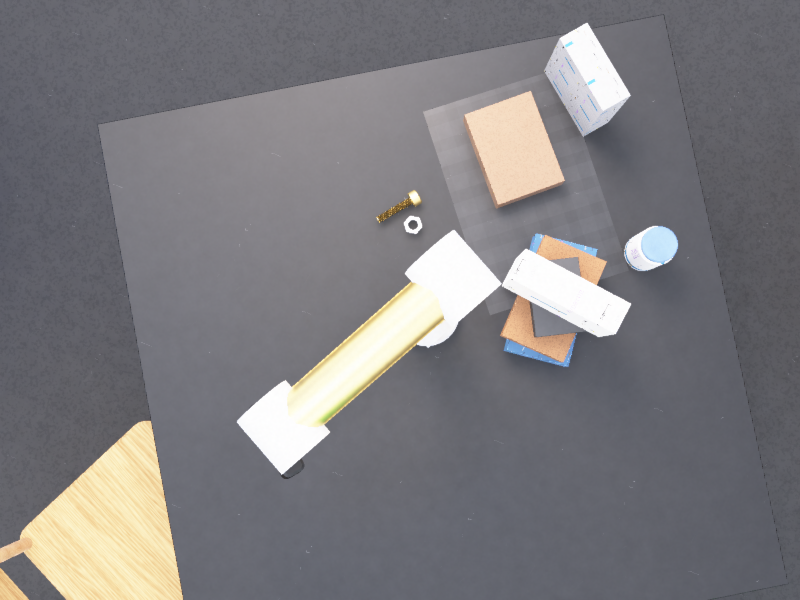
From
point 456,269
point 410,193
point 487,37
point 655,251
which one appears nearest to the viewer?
point 456,269

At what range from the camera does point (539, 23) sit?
3.013m

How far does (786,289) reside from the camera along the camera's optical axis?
296.3 cm

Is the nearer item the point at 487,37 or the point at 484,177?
the point at 484,177

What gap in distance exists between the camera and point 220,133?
7.072ft

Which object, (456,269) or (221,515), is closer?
(456,269)

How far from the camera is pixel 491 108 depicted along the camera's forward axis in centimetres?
210.9

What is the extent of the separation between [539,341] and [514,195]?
0.293 meters

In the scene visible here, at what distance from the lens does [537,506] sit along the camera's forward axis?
210.7 centimetres

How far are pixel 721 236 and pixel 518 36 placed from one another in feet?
2.592

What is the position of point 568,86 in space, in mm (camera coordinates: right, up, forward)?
(322, 408, 2063)

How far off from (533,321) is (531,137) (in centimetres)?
37.1

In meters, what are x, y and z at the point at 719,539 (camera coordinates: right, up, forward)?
(0.623, -0.467, 2.103)

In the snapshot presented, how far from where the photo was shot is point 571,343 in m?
2.028

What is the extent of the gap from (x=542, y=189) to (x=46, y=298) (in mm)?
1526

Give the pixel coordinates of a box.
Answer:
[513, 149]

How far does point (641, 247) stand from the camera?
199.8 centimetres

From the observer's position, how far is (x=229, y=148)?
2.154 meters
